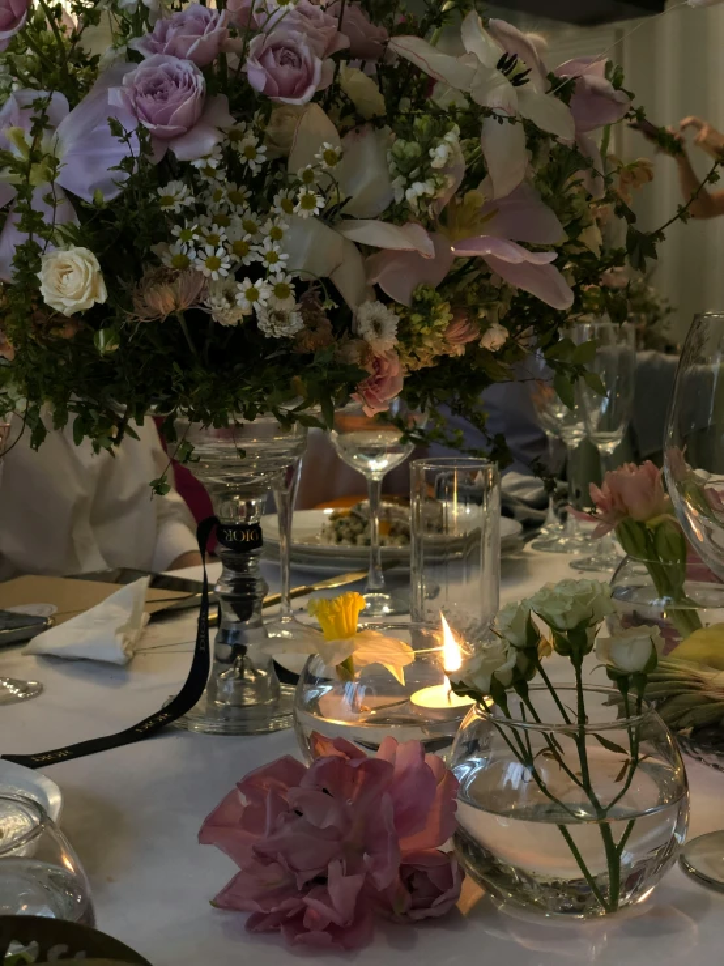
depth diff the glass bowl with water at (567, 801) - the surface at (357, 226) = -0.16 meters
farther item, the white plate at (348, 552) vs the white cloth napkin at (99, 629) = the white plate
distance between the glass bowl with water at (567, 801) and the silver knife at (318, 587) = 0.67 meters
